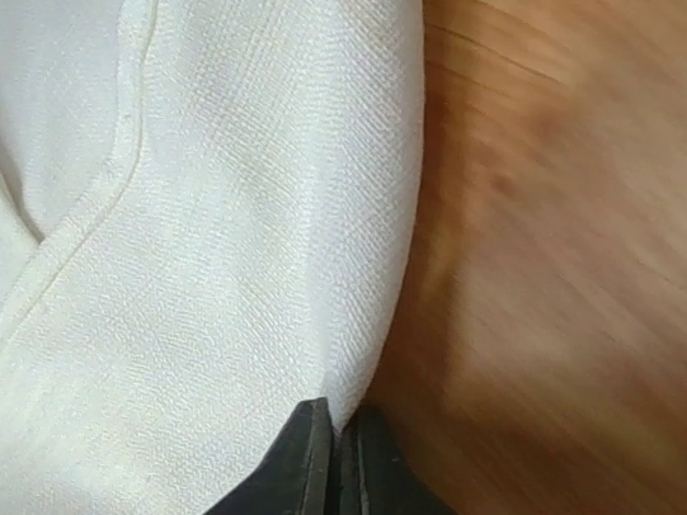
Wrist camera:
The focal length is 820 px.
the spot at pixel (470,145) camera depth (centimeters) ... 13.5
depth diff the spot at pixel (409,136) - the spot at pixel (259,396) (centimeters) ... -2.4
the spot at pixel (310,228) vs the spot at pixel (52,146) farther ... spot at pixel (52,146)
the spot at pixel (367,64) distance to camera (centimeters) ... 13.8
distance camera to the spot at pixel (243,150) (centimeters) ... 16.1
